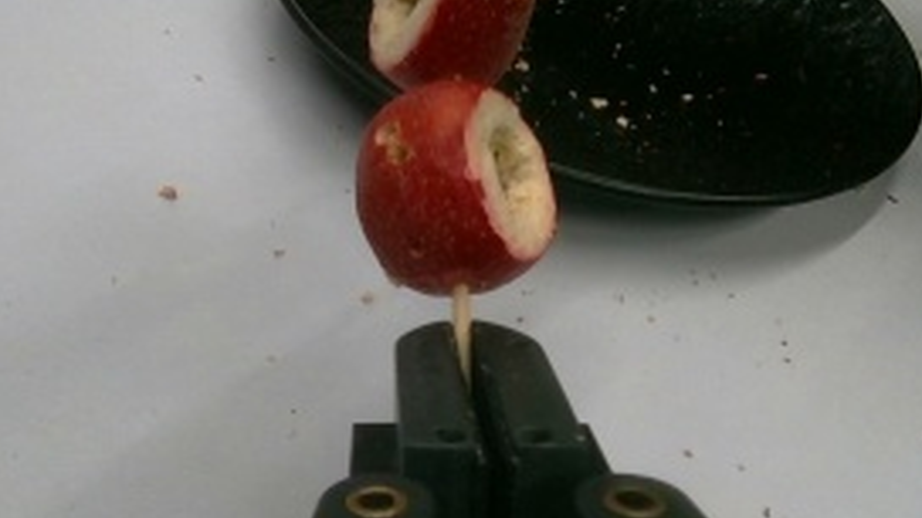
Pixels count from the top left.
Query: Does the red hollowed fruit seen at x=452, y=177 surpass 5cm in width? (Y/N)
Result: N
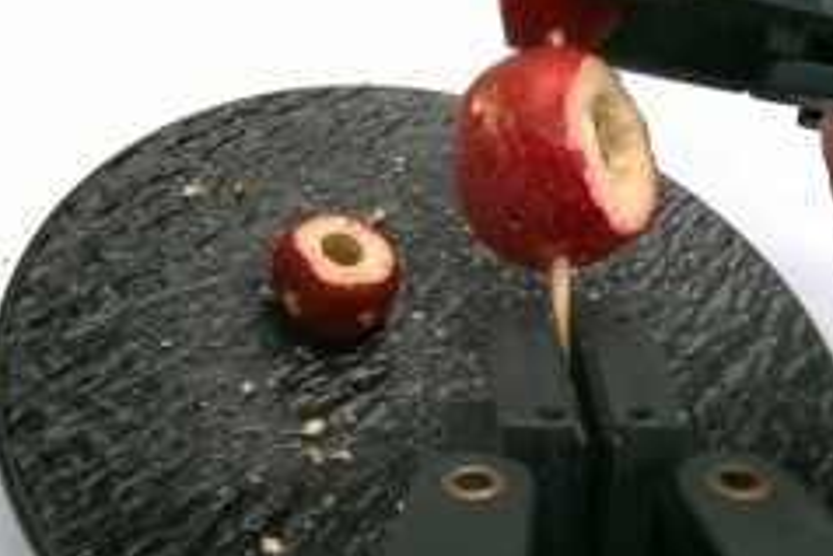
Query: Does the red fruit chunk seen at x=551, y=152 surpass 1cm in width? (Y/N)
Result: Y
